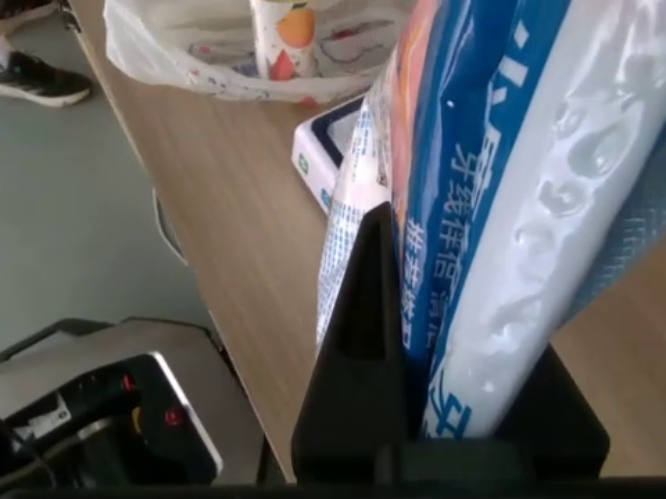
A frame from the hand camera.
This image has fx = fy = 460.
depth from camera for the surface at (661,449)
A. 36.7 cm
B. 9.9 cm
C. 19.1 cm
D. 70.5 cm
A

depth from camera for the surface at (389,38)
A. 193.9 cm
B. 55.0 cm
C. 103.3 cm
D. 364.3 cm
B

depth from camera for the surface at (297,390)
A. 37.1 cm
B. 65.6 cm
A

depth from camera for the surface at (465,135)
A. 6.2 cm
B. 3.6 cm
A

